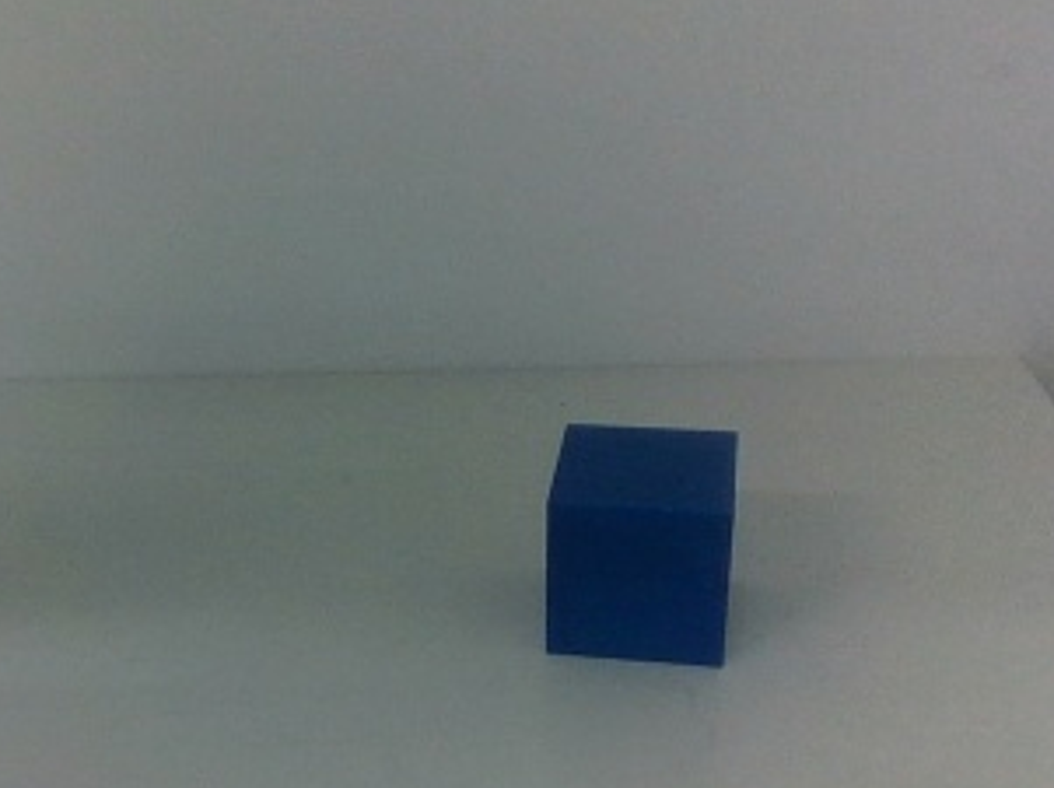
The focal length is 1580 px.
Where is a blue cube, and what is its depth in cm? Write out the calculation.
Pixel: (642, 481)
Edges: (633, 656), (645, 429)
Size in the image = √((645 - 633)² + (656 - 429)²) = 227 px
Real size ≈ 6.7 cm
Distance from the camera = focal length × real size / size in the image = 1580 × 6.7 / 227 = 46.6 cm
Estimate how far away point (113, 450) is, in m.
0.59
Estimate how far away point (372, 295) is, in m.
0.64
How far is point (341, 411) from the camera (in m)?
0.61
